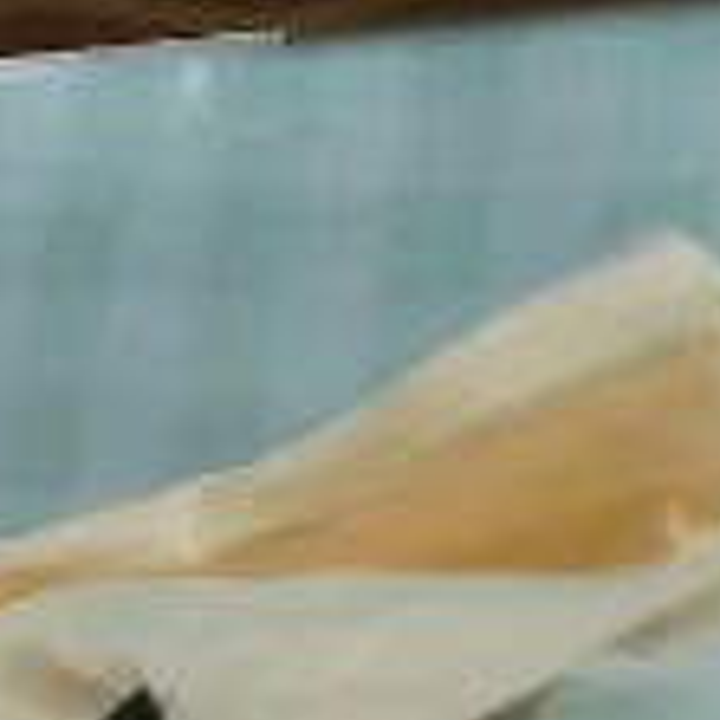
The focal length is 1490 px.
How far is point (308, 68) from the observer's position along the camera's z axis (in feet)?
2.006

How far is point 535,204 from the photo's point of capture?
0.553 m

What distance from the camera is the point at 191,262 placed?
1.966 feet

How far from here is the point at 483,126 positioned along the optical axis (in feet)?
1.871

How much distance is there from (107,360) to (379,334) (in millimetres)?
118

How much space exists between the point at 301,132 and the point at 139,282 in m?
0.089

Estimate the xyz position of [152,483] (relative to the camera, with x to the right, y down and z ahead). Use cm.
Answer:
(-8.1, 4.8, 57.6)

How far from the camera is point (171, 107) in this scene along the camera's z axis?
24.84 inches

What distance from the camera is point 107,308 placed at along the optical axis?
608 millimetres

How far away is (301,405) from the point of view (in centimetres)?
56.4

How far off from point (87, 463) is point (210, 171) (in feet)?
0.426

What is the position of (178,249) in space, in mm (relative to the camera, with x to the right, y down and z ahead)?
(-74, -45, 603)

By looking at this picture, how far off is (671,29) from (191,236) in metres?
0.195

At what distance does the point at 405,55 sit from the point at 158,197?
11.5 cm

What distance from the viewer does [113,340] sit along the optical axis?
0.603 m

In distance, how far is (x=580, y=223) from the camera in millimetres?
544

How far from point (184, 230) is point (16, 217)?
8.6cm

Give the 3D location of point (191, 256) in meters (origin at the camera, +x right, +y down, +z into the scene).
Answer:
(-0.068, -0.042, 0.600)
